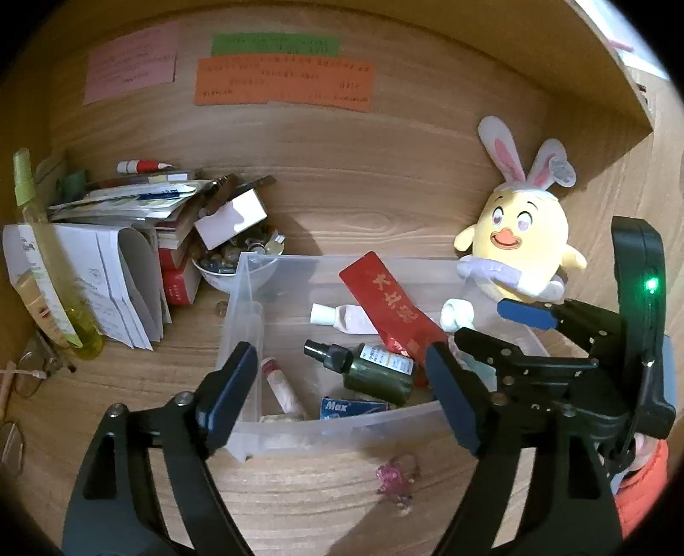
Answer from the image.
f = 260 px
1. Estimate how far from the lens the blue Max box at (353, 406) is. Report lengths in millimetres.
173 mm
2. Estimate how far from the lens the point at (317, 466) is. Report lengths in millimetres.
158 mm
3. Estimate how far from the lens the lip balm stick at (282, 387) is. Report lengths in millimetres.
191 mm
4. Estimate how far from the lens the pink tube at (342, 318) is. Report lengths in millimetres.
267 mm
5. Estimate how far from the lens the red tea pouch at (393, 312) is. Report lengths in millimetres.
235 mm
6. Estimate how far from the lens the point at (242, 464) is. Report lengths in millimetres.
148 mm
